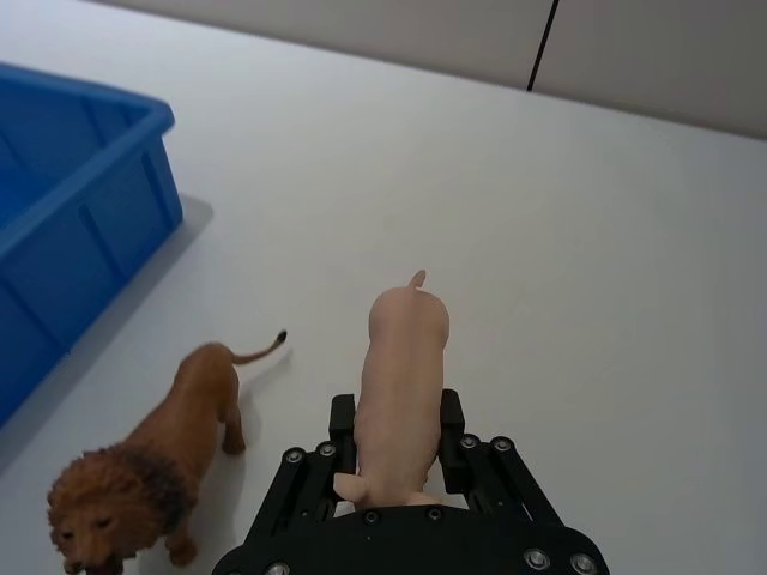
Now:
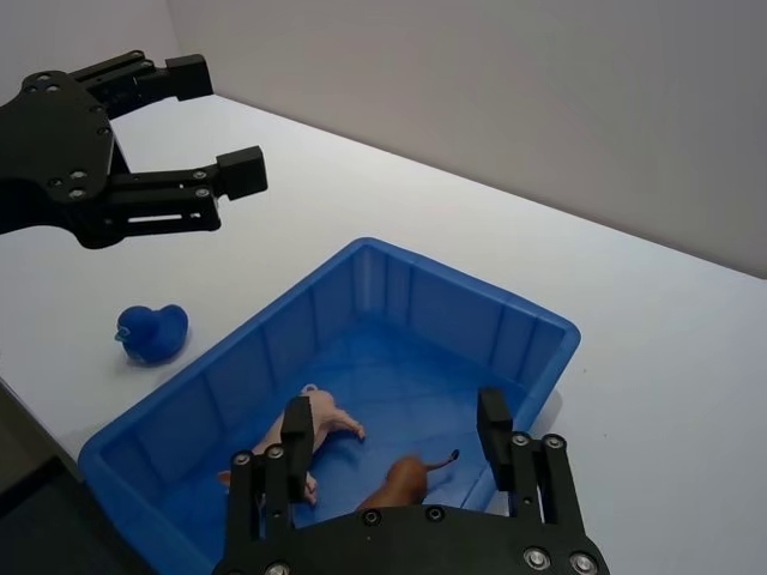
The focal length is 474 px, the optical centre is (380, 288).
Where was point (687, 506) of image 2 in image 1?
[331, 283]
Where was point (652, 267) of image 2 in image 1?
[348, 77]
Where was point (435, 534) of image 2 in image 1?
on the gripper
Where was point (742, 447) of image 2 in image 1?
[400, 219]
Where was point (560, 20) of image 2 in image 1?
out of view
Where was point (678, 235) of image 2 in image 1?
[376, 42]
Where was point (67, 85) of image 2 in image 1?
out of view
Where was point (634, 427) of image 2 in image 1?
[292, 223]
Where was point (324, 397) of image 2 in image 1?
out of view
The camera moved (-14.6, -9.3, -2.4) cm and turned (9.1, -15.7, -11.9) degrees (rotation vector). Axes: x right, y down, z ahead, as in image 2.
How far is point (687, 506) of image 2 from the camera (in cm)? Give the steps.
Same point in image 1: (331, 283)
Lens distortion: small
With the camera's turn undone = (331, 283) rotated by (-9.1, 15.7, 11.9) degrees = (455, 363)
Parallax in x = 455 - 687 = -232 px
Pixels from centre = 455 - 380 = 75 px
Depth = (focal length * move right - pixels from centre * move ahead) / parallax = (474 * (-14.6) - 75 * (-2.4)) / (-232) = (-6920.4 - (-180)) / (-232) = -6740.4 / (-232) = 29.1 cm
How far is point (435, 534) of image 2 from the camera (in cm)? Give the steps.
Same point in image 1: it moves with the camera, so can't triangulate
Depth by eye: about 10.7 cm
